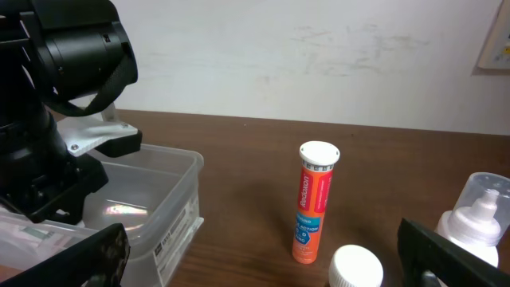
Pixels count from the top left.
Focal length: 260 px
### Relative to the camera, is the container located at (319, 154) closer or farther than the white cap located at (355, 267)?
Farther

### Direction in the image for moving the white bottle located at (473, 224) to the container located at (319, 154)? Answer up or down.
Up

### Looking at the picture, would you say the container located at (319, 154) is left or right of the white bottle?
Left

